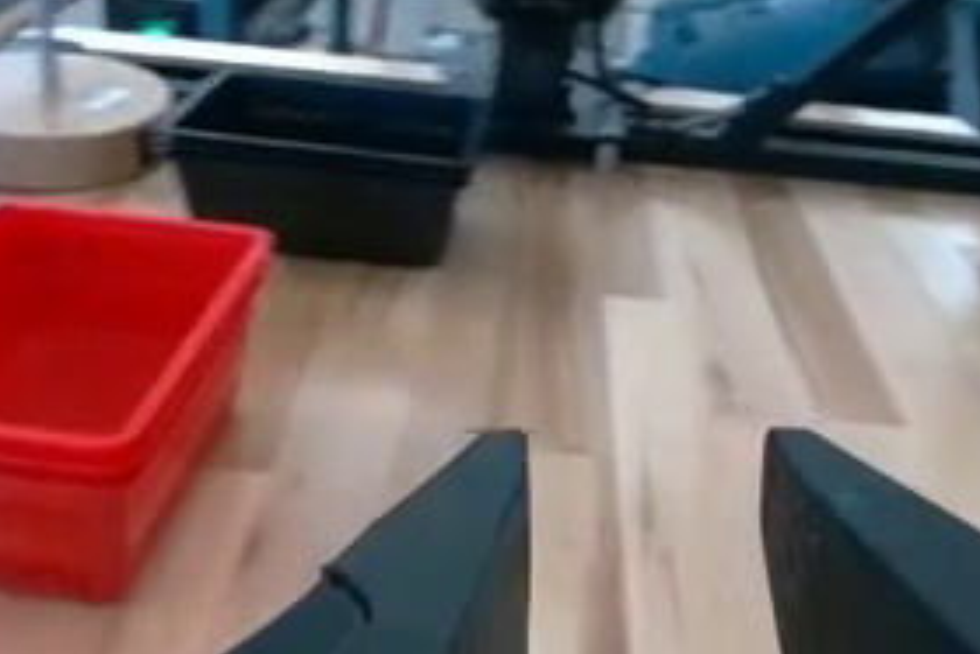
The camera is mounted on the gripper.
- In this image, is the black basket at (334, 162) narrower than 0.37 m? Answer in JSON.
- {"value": true}
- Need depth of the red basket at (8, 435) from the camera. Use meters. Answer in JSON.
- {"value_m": 0.320}
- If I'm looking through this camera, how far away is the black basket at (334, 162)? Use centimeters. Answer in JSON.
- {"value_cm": 56.0}
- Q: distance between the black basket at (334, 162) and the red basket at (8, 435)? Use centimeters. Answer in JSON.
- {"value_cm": 26.6}
